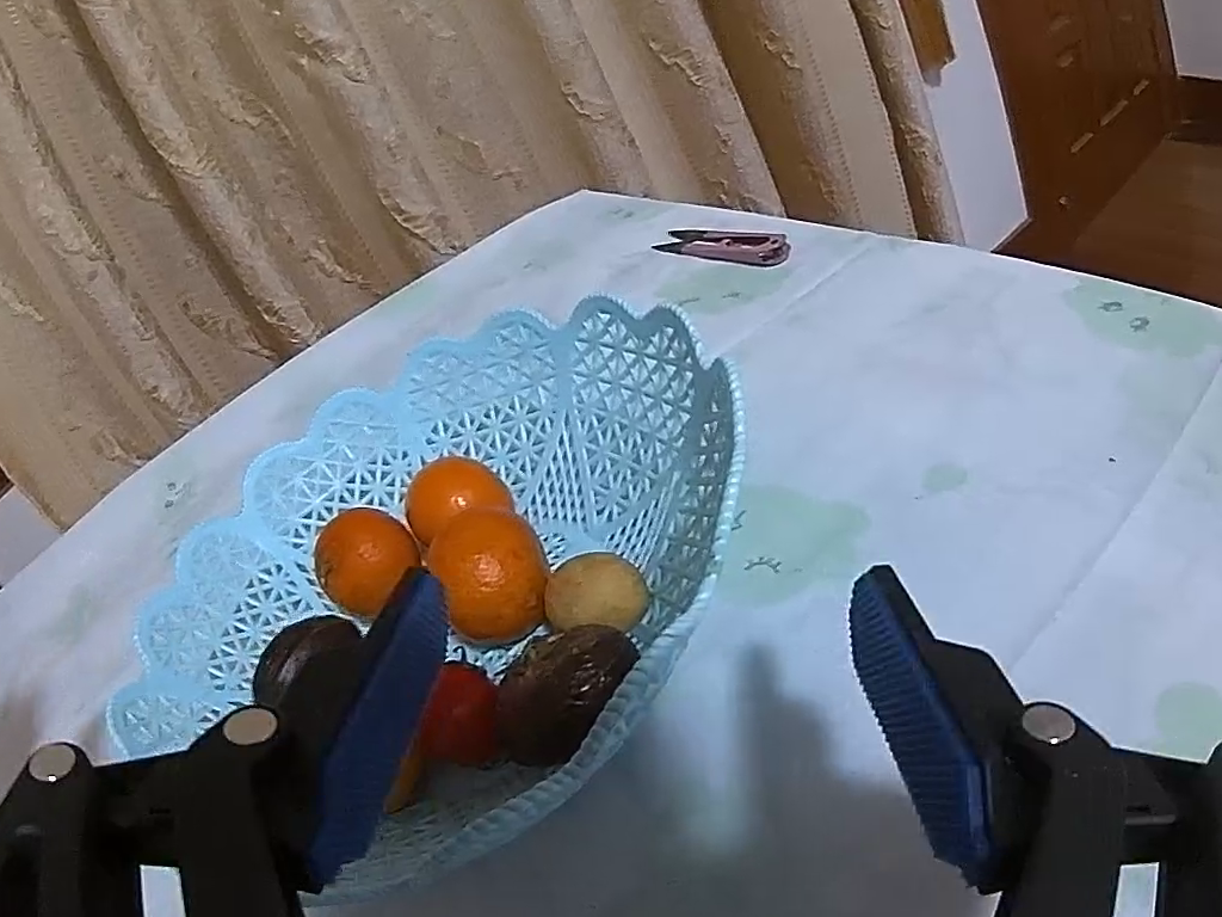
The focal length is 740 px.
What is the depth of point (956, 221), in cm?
97.0
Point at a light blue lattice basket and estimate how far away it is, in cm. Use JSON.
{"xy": [613, 437], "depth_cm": 23.8}
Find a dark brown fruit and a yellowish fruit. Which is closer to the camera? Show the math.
Dark brown fruit: pixel (567, 675), depth ≈ 15.3 cm
Yellowish fruit: pixel (593, 589), depth ≈ 18.2 cm
Comparison: 15.3 < 18.2
Closer: dark brown fruit
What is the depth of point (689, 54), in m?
0.763
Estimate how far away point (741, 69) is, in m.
0.830
